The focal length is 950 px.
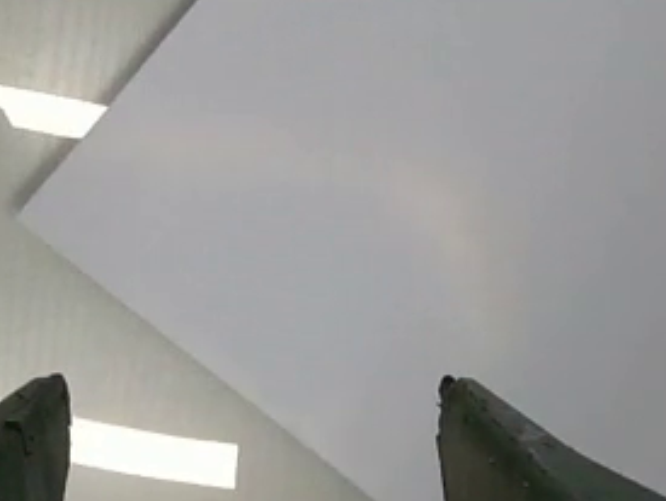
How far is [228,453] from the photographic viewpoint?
0.334 meters

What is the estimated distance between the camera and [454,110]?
345mm

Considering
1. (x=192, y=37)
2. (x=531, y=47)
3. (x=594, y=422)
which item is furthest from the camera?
(x=594, y=422)

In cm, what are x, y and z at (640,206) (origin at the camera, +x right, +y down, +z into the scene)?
(12.5, -1.7, 39.9)

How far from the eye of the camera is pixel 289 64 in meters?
0.310

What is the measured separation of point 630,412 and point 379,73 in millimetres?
203

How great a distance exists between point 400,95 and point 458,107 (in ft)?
0.082

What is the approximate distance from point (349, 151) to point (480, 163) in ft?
0.183

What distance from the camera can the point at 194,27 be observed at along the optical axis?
0.291 m

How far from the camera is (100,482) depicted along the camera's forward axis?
31.3cm

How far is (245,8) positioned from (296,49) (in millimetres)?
22

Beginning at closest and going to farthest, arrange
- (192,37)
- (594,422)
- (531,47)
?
(192,37) → (531,47) → (594,422)

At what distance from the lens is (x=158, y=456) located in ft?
1.054

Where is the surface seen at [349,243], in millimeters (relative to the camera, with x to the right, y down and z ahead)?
(5, -2, 337)

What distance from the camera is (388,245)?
13.61 inches

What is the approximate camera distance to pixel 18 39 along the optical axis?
0.267 m

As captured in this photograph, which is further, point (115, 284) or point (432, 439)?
point (432, 439)

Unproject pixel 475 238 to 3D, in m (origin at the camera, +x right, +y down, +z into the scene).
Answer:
(0.053, -0.004, 0.363)

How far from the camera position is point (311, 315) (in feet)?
1.107

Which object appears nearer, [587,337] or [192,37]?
[192,37]

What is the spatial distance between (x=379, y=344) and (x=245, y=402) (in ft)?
0.182

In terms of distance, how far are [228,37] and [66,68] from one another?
52mm
